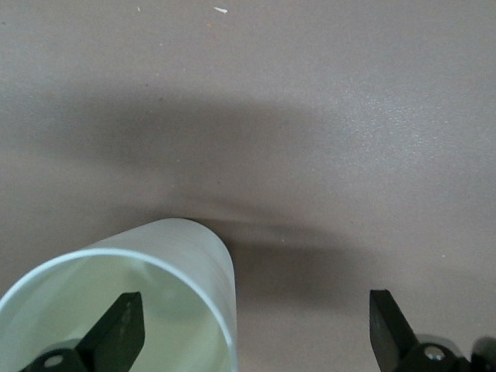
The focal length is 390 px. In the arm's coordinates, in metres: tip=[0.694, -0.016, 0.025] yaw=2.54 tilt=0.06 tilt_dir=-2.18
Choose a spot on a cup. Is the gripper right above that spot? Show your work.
Cup: pixel (174, 261)
Going straight down, the gripper lands at: (255, 296)
Gap right in the picture ≈ -0.022 m
Gap up in the picture ≈ 0.031 m
Picture right, in the arm's axes = (cos(yaw), sin(yaw)) = (cos(2.54), sin(2.54)) = (-0.824, 0.566)
Picture up, in the arm's axes = (-sin(yaw), cos(yaw)) = (-0.566, -0.824)
Move = gap right * picture right + gap up * picture up = -0.022 * (-0.824, 0.566) + 0.031 * (-0.566, -0.824) = (0.001, -0.038) m
Goal = tip + move = (0.694, -0.016) + (0.001, -0.038) = (0.695, -0.054) m
Distance to move = sqrt(0.001^2 + (-0.038)^2) = 0.038 m
Lined up (within 0.02 m)? 0.038 >= 0.02, so no
